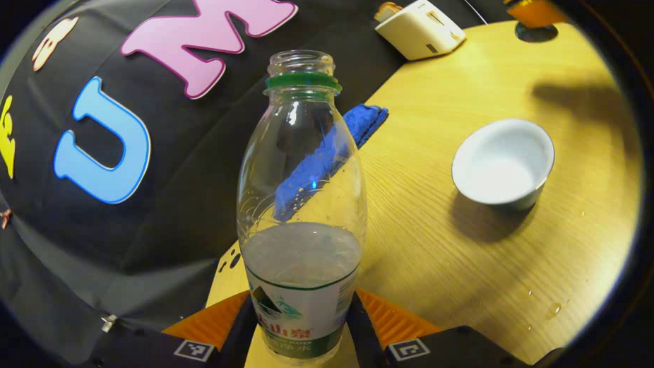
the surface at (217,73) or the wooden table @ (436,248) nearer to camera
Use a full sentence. Of the wooden table @ (436,248) and the surface at (217,73), the one nearer the lens is the wooden table @ (436,248).
